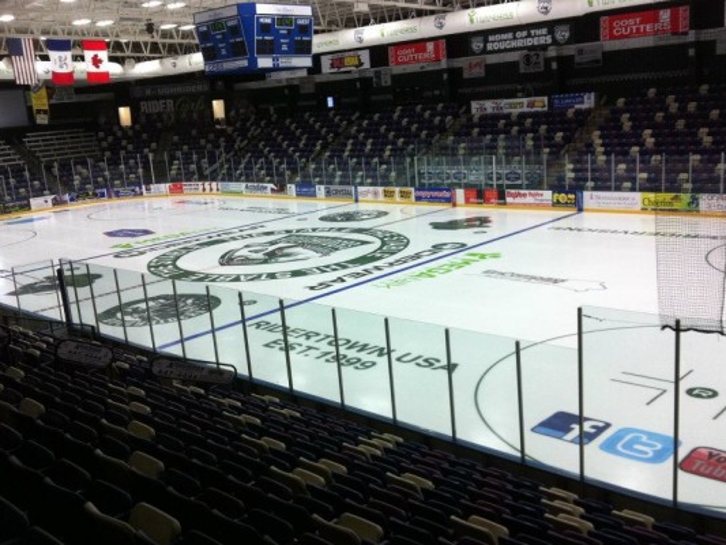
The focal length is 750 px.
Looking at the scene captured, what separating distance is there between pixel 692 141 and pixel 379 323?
67.8ft

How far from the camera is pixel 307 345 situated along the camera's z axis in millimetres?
9610

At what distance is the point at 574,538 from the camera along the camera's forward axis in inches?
195

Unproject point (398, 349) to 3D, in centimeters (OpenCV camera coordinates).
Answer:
(41, 90, 873)

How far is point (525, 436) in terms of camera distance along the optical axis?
27.3 feet

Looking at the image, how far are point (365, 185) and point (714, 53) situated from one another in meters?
14.3

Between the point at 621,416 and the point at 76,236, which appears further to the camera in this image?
the point at 76,236

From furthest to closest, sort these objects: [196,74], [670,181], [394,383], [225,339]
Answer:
1. [196,74]
2. [670,181]
3. [225,339]
4. [394,383]

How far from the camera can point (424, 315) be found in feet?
47.0

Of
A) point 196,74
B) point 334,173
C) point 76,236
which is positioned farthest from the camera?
point 196,74

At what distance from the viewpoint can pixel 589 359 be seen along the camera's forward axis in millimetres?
8490

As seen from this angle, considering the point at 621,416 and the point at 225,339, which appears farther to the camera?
the point at 225,339

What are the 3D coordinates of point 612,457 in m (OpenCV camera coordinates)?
(2.70, 2.00, 8.10)

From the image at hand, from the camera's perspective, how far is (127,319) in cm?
1245

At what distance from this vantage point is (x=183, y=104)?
47479 mm

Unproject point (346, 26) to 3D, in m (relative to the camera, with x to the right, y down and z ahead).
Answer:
(-0.76, -11.44, 34.88)

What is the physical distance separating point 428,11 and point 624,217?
12825mm

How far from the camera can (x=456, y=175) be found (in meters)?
29.0

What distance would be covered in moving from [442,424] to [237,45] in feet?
38.1

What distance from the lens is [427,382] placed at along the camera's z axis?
8554mm

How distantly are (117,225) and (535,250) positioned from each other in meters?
17.8

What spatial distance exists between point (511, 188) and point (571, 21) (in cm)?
730

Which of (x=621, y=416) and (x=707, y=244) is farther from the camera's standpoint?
(x=707, y=244)
